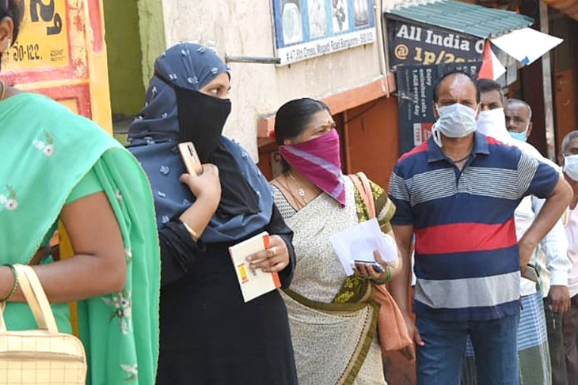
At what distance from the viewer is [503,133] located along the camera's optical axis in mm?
6515

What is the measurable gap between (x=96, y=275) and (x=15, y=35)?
1.95 ft

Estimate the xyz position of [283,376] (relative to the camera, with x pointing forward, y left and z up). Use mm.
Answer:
(4136, 16, -579)

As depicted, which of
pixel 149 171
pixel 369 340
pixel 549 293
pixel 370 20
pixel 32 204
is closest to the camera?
pixel 32 204

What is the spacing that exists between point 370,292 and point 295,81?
2.97 meters

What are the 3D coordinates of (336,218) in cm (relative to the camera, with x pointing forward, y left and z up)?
(509, -18, -10)

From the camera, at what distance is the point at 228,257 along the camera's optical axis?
4049 mm

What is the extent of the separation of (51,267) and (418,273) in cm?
296

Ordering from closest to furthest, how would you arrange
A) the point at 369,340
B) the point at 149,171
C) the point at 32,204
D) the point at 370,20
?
the point at 32,204 < the point at 149,171 < the point at 369,340 < the point at 370,20

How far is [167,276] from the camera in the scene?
12.7ft

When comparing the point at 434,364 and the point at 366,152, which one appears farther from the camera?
the point at 366,152

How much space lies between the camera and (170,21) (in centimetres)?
638

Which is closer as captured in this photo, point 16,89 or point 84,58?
point 16,89

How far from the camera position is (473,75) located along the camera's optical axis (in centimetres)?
869

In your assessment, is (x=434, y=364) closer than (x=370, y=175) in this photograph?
Yes

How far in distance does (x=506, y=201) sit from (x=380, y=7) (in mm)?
4187

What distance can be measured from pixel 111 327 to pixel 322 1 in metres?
5.44

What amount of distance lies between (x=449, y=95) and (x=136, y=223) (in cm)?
272

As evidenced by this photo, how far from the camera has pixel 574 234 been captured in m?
7.60

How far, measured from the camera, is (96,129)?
3083 mm

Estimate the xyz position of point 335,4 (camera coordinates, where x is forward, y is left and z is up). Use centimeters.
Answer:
(860, -30, 122)

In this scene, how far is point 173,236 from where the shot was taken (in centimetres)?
384

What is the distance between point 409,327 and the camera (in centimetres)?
542
